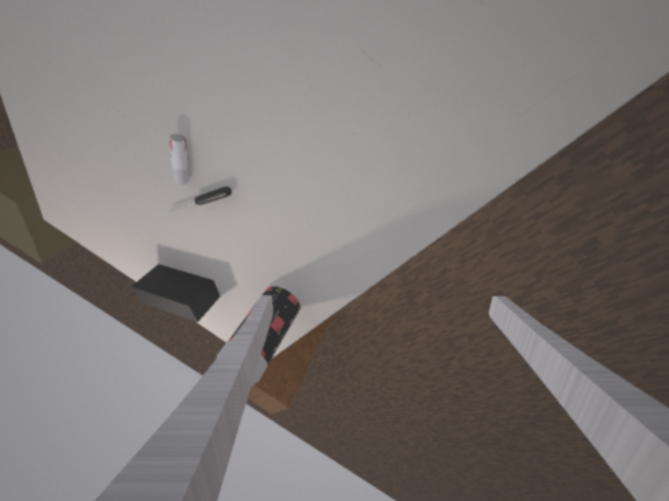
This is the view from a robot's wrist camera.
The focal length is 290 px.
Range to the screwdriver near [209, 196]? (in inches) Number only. 15.6
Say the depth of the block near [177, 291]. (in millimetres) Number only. 538
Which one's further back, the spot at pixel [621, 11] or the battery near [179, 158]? battery near [179, 158]
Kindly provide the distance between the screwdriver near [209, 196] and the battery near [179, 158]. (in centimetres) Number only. 5.8
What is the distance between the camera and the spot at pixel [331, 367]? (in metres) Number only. 2.572
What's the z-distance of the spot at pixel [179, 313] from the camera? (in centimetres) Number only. 54.9
